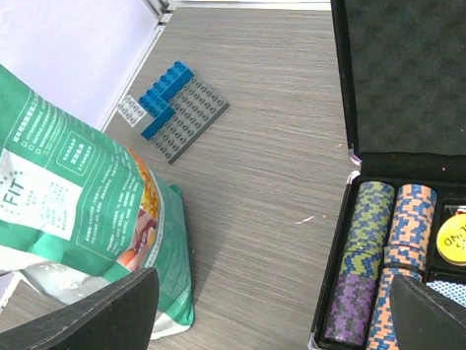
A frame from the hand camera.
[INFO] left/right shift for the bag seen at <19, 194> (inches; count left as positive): +7.7
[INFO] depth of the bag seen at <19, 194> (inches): 12.7
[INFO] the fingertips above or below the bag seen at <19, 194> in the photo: below
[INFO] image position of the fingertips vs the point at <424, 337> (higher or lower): higher
